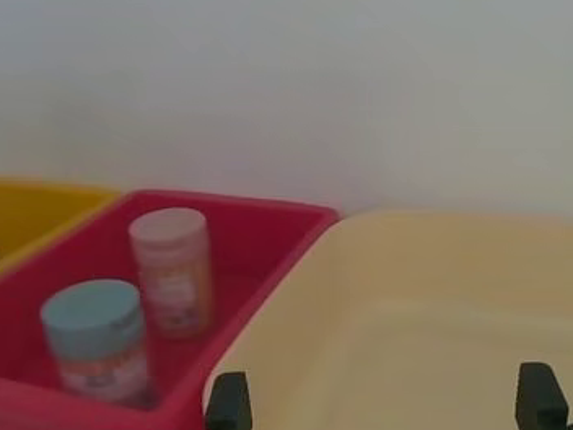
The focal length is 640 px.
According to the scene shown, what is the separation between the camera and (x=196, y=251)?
0.430 metres

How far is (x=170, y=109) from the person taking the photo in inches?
20.14

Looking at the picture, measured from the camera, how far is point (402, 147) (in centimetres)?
44.8

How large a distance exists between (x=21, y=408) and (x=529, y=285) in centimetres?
31.5

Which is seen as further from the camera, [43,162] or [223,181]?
[43,162]

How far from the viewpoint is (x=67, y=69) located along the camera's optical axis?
1.746 ft

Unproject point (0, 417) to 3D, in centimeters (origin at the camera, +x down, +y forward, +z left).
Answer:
(9.6, 31.1, 13.3)

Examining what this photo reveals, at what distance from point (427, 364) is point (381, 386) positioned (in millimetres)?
37

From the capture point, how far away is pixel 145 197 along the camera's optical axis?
52.5cm

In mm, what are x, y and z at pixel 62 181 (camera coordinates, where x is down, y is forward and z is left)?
(-28, 581, 193)

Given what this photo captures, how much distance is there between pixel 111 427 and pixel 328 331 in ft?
0.566

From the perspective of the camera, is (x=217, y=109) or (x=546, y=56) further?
(x=217, y=109)

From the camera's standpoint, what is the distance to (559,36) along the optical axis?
1.224ft

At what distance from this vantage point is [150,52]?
0.497m

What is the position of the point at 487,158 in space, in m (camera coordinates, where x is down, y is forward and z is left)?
(-0.038, 0.425, -0.137)

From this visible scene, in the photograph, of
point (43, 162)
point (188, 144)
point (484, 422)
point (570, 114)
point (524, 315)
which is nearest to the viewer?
point (484, 422)

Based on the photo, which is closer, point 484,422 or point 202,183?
point 484,422

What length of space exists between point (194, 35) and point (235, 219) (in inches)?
5.40

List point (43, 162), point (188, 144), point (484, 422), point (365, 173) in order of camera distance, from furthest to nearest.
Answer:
point (43, 162) > point (188, 144) > point (365, 173) > point (484, 422)

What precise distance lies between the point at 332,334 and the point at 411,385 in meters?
0.064

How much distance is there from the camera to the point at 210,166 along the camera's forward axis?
51.8 cm

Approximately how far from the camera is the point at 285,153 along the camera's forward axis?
0.487 m

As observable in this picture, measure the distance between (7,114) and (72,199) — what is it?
102 millimetres
